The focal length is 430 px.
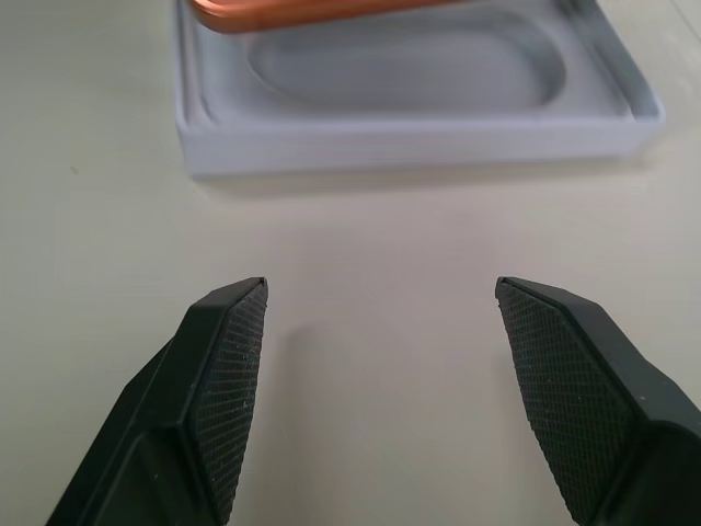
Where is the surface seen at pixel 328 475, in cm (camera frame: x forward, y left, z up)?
(9.8, 0.4, -4.8)

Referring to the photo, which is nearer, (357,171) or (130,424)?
(130,424)

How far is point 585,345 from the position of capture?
67mm

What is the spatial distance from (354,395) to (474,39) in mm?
166

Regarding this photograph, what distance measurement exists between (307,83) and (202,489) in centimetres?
14.0

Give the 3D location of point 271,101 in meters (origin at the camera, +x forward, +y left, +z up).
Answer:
(0.153, 0.026, 0.057)

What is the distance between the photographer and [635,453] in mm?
57

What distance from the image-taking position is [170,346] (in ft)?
0.217

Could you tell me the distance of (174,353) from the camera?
6.5 centimetres

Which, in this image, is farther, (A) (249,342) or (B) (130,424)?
(A) (249,342)

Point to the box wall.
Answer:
(415, 138)

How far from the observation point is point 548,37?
7.92 inches

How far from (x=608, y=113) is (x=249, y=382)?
0.191 meters

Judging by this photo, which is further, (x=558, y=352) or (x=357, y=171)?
(x=357, y=171)

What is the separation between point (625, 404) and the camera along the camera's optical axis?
0.058m

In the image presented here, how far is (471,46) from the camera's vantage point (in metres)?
0.190

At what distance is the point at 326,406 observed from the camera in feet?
0.351
